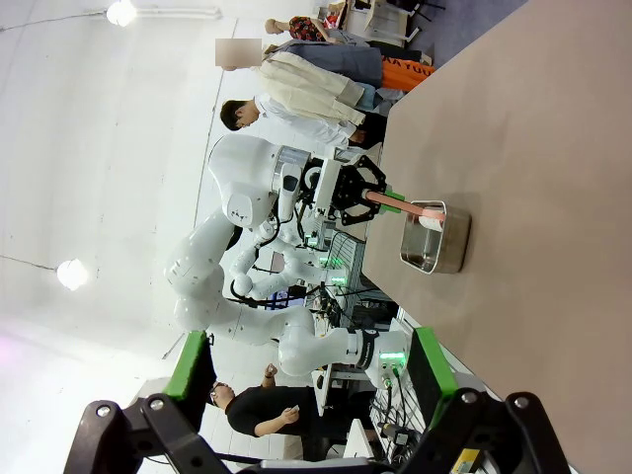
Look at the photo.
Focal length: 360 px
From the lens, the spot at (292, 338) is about 3 feet away.
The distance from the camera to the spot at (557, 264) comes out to 1 foot.
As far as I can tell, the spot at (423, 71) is 6 feet from the camera.
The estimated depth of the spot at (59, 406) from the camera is 9 feet.
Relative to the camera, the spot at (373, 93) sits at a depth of 6 feet.
